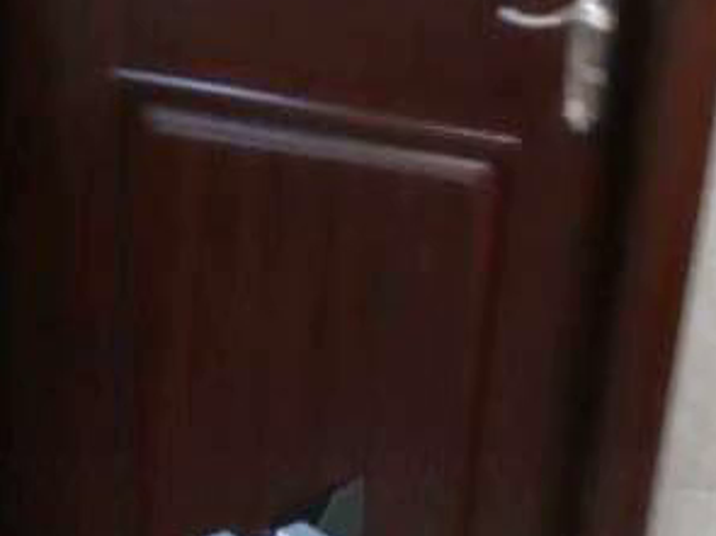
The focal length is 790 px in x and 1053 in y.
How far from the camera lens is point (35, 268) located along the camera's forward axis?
95.8cm

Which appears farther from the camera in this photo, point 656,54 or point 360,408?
point 360,408

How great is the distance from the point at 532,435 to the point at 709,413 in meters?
0.21

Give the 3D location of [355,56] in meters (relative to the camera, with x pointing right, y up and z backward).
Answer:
(0.001, 0.176, -0.890)

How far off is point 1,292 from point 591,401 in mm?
644

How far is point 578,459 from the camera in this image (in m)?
0.88

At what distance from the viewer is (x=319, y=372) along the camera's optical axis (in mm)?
937

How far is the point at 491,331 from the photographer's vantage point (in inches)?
35.43

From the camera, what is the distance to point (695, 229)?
0.77 m

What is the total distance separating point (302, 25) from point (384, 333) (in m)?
0.27

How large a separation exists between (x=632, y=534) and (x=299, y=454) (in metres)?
0.39

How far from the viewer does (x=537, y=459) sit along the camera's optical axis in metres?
0.92

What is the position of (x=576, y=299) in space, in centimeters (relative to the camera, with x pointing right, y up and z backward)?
(24.8, -2.7, -87.1)

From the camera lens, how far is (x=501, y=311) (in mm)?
895

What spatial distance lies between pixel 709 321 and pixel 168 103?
625 millimetres

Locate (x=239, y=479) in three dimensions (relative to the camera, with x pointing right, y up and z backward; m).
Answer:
(-0.133, -0.185, -0.982)

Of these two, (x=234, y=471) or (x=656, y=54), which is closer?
(x=656, y=54)

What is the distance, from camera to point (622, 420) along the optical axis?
0.83m

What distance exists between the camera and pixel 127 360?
3.233 feet

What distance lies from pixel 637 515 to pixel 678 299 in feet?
0.64
